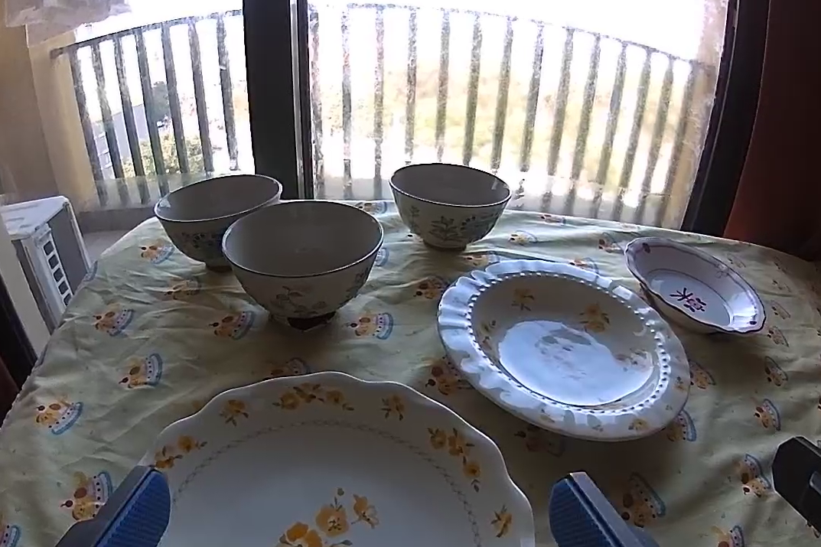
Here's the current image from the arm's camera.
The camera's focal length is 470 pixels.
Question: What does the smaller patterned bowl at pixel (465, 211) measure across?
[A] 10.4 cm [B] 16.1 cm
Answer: [A]

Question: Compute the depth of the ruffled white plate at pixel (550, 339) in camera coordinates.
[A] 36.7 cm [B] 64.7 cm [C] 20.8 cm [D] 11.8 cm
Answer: [A]

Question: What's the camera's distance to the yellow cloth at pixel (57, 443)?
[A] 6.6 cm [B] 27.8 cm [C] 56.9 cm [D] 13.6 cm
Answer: [B]

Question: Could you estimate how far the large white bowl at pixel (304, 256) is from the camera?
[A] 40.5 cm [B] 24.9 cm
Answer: [A]

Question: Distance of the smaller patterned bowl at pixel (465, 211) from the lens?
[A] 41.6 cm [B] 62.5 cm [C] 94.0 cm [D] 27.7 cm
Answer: [A]

